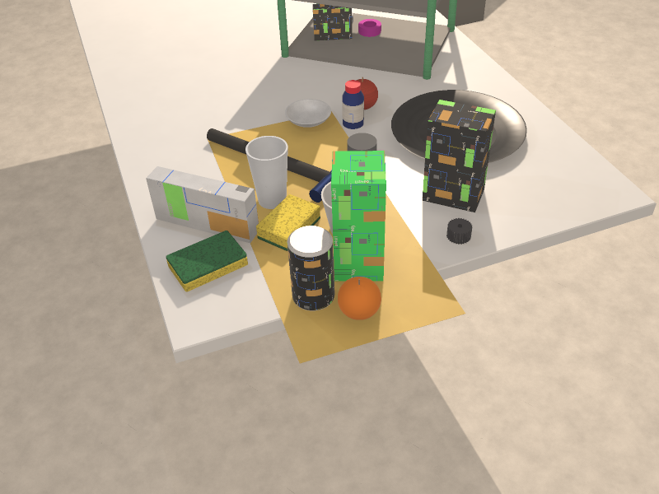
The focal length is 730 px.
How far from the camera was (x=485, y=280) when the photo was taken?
7.481ft

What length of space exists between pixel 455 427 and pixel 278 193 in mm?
937

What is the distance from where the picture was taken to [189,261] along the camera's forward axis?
1172mm

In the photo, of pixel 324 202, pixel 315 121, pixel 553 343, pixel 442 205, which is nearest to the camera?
pixel 324 202

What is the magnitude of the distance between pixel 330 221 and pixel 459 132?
0.25 metres

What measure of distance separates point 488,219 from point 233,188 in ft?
1.44

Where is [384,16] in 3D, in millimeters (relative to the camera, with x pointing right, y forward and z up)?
(137, 1833, 578)

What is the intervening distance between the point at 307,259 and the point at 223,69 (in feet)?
2.56

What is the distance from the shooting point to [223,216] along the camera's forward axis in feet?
3.98

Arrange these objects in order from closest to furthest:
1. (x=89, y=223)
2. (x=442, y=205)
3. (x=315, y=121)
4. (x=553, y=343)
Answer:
(x=442, y=205) → (x=315, y=121) → (x=553, y=343) → (x=89, y=223)

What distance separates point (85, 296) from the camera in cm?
228.0

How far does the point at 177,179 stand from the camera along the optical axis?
1220mm

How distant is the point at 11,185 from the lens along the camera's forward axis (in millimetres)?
2705

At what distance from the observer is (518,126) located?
4.703 feet

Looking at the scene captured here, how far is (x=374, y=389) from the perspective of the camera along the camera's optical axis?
6.538ft

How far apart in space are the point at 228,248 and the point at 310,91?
530mm

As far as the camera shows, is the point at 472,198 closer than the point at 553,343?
Yes

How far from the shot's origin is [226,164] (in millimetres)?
1400

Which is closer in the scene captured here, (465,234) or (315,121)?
(465,234)

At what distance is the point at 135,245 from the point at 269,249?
133.9 centimetres

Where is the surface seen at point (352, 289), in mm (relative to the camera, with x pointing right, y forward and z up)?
(33, 1069, -62)

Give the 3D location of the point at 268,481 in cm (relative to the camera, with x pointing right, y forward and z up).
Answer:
(-14.9, 180.4, -57.7)

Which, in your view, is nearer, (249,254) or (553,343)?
(249,254)
